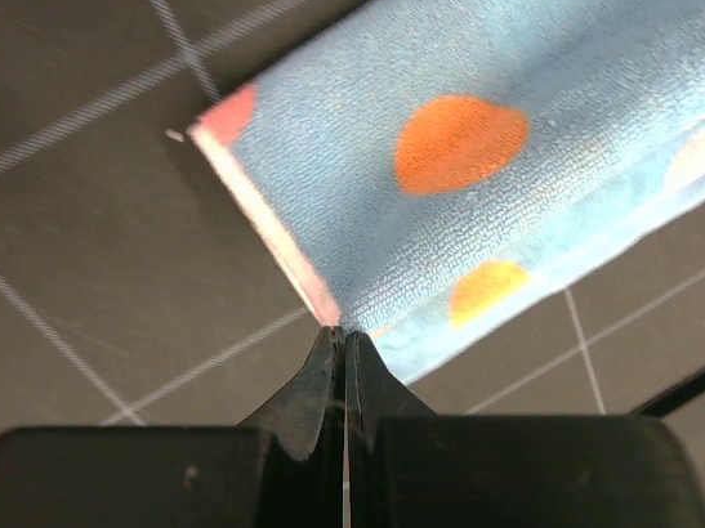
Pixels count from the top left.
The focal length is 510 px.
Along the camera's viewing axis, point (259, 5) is 17 centimeters out.
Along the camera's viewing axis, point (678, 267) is 27 centimeters out.
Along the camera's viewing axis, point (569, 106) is 17 centimeters out.
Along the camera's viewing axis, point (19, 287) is 19 centimeters out.
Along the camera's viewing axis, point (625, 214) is 22 centimeters out.
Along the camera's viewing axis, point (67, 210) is 18 centimeters out.
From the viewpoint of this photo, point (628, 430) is 3 centimeters away.
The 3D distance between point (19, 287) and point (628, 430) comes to 21 centimeters.
